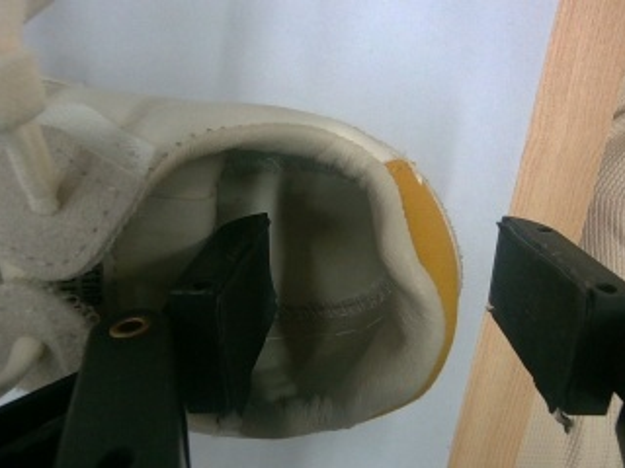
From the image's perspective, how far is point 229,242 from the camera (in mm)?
83

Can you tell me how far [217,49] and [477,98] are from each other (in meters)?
0.076

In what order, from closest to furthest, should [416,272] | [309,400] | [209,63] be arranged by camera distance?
[416,272] < [309,400] < [209,63]

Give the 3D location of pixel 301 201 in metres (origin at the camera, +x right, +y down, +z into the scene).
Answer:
(-0.003, -0.009, 0.114)

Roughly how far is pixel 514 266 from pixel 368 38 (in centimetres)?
7.5

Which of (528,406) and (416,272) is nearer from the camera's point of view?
(416,272)

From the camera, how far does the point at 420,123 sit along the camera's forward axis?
0.408 ft

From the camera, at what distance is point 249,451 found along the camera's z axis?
0.144m

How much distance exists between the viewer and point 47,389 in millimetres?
62

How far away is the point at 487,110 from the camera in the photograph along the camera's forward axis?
0.124 metres

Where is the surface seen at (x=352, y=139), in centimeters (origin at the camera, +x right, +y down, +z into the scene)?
(0.7, -1.5, 6.9)

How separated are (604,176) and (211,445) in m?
0.218

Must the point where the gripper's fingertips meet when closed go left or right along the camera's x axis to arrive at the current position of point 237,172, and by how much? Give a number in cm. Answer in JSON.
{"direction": "left", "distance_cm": 3.7}

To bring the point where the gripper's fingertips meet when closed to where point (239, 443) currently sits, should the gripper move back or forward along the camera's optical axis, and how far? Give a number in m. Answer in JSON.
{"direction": "forward", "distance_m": 0.031}

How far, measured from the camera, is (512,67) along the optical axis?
0.122 m

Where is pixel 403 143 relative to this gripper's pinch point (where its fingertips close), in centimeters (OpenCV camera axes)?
(0.9, -3.5, 1.3)

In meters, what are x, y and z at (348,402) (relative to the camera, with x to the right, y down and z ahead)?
(0.007, 0.030, 0.076)

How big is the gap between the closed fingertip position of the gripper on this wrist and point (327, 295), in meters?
0.017

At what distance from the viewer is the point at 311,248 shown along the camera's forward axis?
0.357 ft

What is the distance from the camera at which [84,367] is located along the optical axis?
0.188 feet

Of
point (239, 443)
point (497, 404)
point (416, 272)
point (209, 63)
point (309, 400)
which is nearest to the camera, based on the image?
point (416, 272)

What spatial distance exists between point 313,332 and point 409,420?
0.071 metres

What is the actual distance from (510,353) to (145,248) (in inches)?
5.76

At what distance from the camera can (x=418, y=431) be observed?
145mm

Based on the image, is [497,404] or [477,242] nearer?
[477,242]

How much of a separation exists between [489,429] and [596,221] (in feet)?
0.384

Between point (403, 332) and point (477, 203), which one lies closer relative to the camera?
point (403, 332)
